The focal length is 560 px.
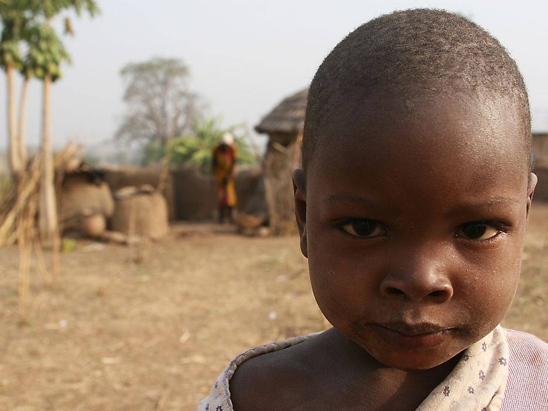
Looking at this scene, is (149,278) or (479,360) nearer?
(479,360)

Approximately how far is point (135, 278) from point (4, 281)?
4.80 feet

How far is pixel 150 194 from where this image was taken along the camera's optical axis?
31.3 feet

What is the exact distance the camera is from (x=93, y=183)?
1033 centimetres

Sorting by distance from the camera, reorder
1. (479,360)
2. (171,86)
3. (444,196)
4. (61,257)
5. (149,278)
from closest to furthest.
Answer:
(444,196), (479,360), (149,278), (61,257), (171,86)

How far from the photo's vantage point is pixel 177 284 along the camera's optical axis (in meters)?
6.14

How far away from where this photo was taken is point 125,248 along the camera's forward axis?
864 cm

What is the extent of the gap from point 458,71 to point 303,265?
583 cm

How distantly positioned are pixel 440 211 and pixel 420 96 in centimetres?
19

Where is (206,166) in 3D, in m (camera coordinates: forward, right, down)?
(23.76, -2.85, -1.68)

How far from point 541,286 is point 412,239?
488 centimetres

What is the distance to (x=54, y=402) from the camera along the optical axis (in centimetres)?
326

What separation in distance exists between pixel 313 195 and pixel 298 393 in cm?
42

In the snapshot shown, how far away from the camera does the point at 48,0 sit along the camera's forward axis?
8537 mm

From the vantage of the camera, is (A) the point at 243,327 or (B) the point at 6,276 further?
(B) the point at 6,276

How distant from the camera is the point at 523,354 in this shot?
118cm

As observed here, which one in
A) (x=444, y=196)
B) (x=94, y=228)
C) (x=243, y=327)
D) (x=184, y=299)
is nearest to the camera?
(x=444, y=196)

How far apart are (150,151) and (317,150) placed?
32.3 metres

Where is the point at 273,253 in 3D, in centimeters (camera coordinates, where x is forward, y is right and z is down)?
(779, -1, 67)

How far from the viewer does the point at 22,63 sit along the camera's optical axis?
345 inches

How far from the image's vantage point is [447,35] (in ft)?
3.27

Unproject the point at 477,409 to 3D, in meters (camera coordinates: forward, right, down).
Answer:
(1.06, 0.39, 0.39)
